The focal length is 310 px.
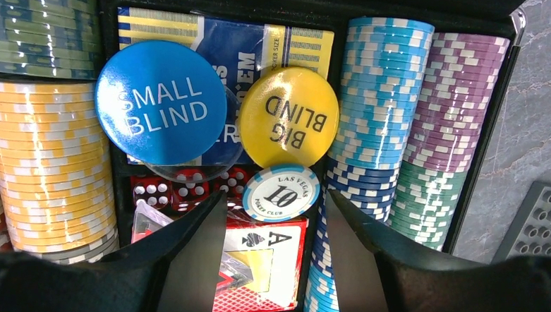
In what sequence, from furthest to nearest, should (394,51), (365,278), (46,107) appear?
(394,51)
(46,107)
(365,278)

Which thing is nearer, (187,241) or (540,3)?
(187,241)

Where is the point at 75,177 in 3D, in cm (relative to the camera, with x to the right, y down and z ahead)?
(-7.8, 0.8, 11.9)

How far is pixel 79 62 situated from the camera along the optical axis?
110 mm

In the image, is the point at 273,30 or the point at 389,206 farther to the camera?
the point at 389,206

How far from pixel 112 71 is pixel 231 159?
6.0 cm

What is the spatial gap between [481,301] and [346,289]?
67 mm

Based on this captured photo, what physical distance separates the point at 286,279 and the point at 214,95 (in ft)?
0.383

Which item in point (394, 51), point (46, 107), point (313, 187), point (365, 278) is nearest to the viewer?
point (365, 278)

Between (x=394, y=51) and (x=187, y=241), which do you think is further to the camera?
(x=394, y=51)

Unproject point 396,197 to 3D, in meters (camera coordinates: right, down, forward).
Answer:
(0.070, 0.024, 0.175)

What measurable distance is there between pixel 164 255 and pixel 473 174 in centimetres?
17.9

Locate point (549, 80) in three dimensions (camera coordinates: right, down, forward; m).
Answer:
(0.195, -0.054, 0.214)

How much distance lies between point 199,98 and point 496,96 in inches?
6.18

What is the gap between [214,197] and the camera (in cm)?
13.0

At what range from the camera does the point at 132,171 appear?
142mm

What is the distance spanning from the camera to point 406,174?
0.168 m

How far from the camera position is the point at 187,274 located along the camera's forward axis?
0.081 metres

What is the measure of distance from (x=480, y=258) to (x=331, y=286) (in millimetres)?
174

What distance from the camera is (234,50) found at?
0.434 ft

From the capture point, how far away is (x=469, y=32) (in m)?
0.140

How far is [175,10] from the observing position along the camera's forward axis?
124 mm

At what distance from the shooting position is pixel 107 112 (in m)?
0.118
